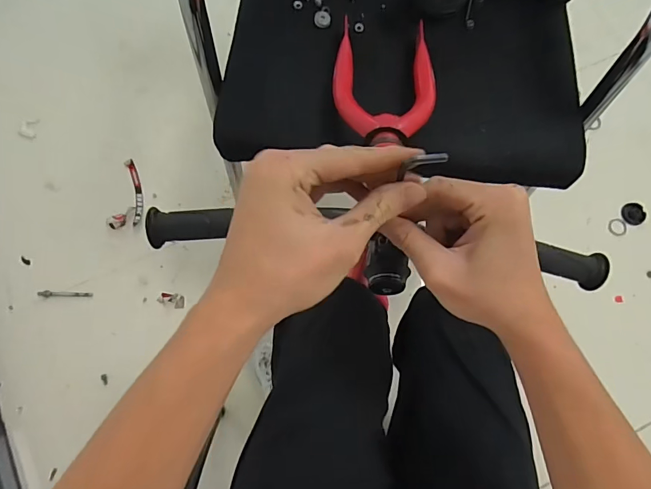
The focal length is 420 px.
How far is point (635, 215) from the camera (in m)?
1.007
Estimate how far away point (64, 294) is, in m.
0.914
